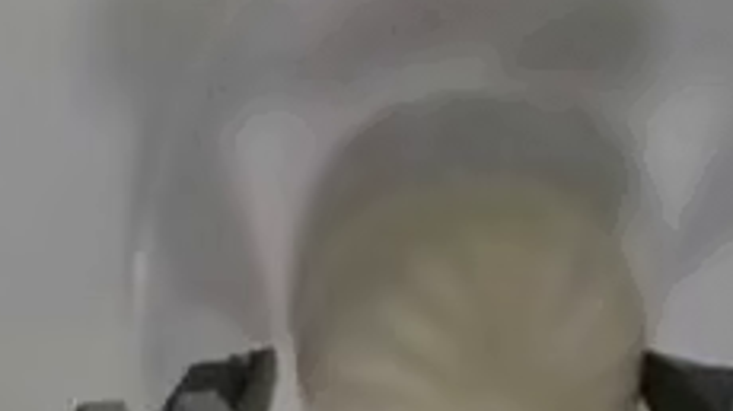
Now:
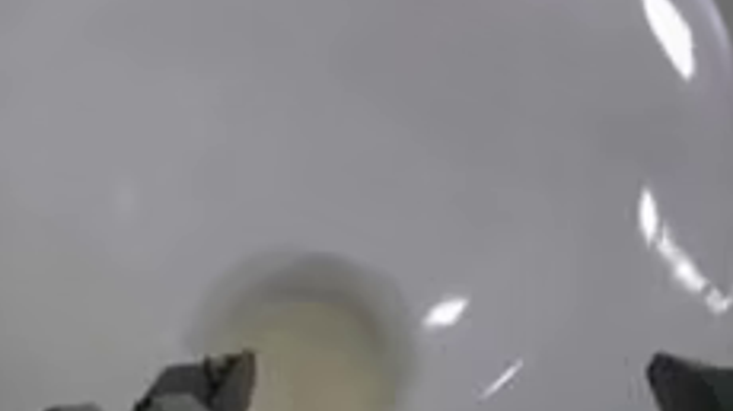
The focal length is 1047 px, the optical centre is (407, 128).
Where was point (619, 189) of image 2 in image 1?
out of view
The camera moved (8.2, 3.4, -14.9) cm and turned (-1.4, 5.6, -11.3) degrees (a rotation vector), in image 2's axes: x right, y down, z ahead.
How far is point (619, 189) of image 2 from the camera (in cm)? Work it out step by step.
Same point in image 1: out of view, so can't triangulate
Depth by eye ≈ 42.5 cm
